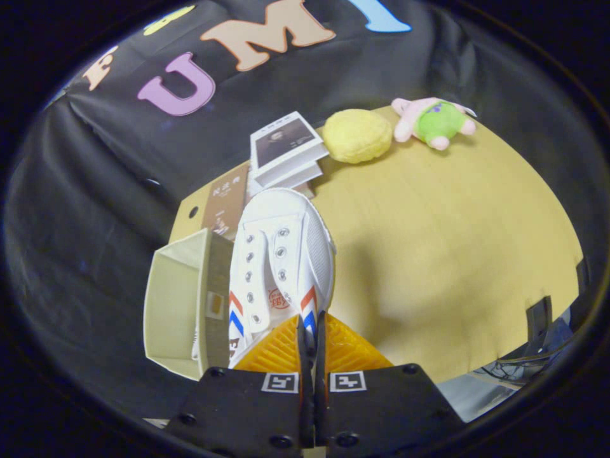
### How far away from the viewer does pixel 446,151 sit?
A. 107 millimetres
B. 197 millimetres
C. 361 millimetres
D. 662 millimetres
C

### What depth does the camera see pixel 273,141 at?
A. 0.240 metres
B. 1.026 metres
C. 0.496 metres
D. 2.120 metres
C

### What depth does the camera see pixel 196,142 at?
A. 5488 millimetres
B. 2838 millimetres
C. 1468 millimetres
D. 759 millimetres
D

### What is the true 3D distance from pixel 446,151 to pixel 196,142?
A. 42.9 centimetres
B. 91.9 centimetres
B

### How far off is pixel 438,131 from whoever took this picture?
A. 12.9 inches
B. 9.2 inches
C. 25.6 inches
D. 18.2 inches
A

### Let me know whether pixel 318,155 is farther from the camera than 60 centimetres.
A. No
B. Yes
A

